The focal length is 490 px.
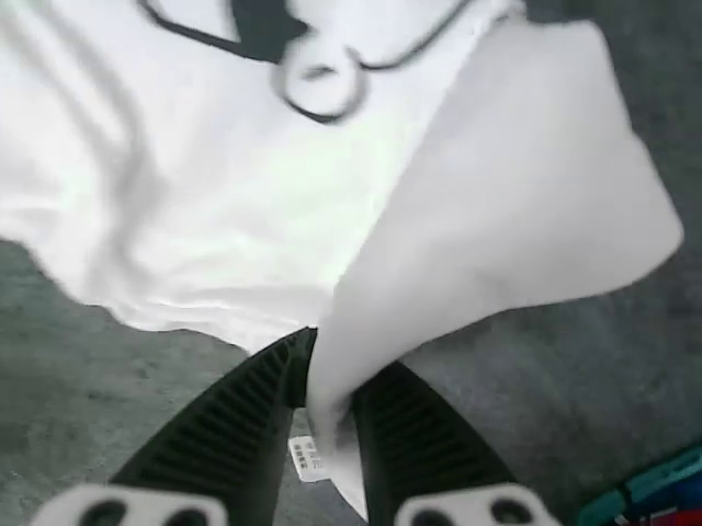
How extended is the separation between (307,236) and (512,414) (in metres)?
0.12

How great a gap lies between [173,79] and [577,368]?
0.616 feet

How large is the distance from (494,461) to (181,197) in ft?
0.45

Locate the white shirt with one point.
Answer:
(516, 197)

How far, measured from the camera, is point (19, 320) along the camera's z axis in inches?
7.91

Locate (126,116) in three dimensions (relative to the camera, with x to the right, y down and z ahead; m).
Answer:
(-0.078, -0.049, 0.164)

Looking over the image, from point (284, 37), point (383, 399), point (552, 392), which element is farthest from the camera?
point (552, 392)

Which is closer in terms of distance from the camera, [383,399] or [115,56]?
[383,399]

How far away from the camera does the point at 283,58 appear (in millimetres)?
156

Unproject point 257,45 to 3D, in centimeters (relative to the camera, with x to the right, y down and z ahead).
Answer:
(-3.3, -6.8, 15.4)

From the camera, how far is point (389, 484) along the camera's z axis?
0.08 m

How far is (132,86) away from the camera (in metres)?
0.16

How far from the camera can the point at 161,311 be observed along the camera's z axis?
197 mm

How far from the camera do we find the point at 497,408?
216mm

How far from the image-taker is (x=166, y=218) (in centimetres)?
18.0

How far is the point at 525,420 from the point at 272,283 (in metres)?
0.13

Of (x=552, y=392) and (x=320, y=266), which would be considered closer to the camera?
(x=320, y=266)

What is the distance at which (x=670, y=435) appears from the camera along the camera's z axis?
221 mm
